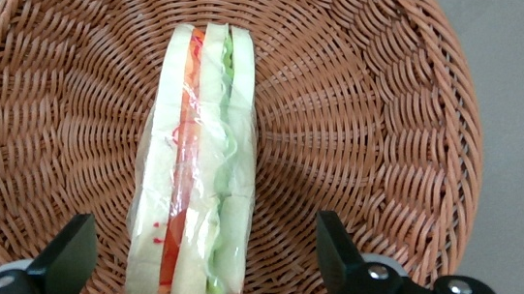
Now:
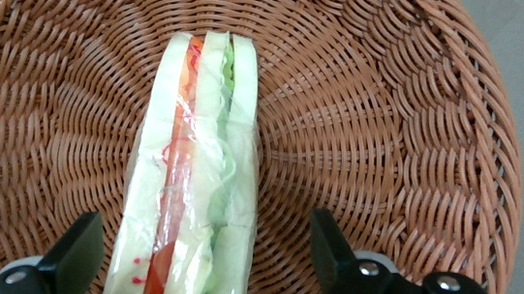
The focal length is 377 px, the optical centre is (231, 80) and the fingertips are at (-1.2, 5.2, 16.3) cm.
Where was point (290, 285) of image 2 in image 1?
[282, 250]
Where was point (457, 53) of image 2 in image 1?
[431, 46]
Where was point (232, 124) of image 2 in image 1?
[233, 108]
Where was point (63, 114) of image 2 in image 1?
[72, 99]
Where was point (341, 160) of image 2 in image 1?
[328, 139]
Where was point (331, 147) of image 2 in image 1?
[320, 128]
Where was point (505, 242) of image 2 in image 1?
[466, 208]
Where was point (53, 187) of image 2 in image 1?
[65, 165]
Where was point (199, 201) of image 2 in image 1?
[206, 176]
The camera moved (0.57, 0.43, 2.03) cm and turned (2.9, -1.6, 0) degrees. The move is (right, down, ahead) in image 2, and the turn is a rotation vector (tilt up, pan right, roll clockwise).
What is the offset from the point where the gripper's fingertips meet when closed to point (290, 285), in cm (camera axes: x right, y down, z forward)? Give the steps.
Match in image 1: (282, 250)
Lens distortion: small
Without the rotation = (282, 250) rotated by (-2.9, 1.6, 0) degrees = (294, 274)
Shift in y = 274 − 285 = -11 px
Pixels from centre = 274 − 80 = 194 px
Depth = (focal length × move down − pixels from centre × move ahead) ÷ shift = (377 × 0.43 − 194 × 2.03) ÷ (-11) = (162.11 − 393.82) ÷ (-11) = -231.71 ÷ (-11) = 21.1 cm
Right of the camera = (x − centre x) × depth ÷ focal length = (290 − 231) × 21.1 ÷ 377 = 3.3 cm
Down from the camera = (y − centre y) × depth ÷ focal length = (285 − 80) × 21.1 ÷ 377 = 11.5 cm
Offset = (right, down, depth) − fingertips = (3.3, 11.5, 21.1) − (-1.2, 5.2, 16.3) = (4.5, 6.3, 4.8) cm
If I closed now, would that point be between the fingertips? no
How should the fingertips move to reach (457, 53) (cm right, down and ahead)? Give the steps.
Match in image 1: (431, 46)
Lens distortion: small
Without the rotation = (431, 46) rotated by (-2.9, 1.6, 0) degrees = (444, 65)
Shift in x = 444 − 457 = -13 px
Pixels from centre = 444 − 231 = 213 px
Depth = (focal length × move right − pixels from centre × move ahead) ÷ shift = (377 × 0.57 − 213 × 2.03) ÷ (-13) = (214.89 − 432.39) ÷ (-13) = -217.5 ÷ (-13) = 16.7 cm
Right of the camera = (x − centre x) × depth ÷ focal length = (457 − 231) × 16.7 ÷ 377 = 10.0 cm
Down from the camera = (y − centre y) × depth ÷ focal length = (53 − 80) × 16.7 ÷ 377 = -1.2 cm
Offset = (right, down, depth) − fingertips = (10.0, -1.2, 16.7) − (-1.2, 5.2, 16.3) = (11.2, -6.4, 0.4) cm
If I closed now, would that point be between the fingertips? no
